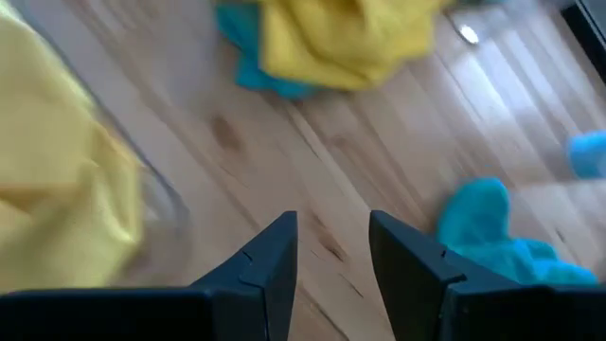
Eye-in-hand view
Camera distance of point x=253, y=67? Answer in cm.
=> 24.9 cm
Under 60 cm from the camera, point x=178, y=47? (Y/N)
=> Y
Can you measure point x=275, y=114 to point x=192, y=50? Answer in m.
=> 0.085 m
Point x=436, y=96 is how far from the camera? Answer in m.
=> 0.333 m
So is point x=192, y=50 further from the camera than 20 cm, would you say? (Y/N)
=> Y
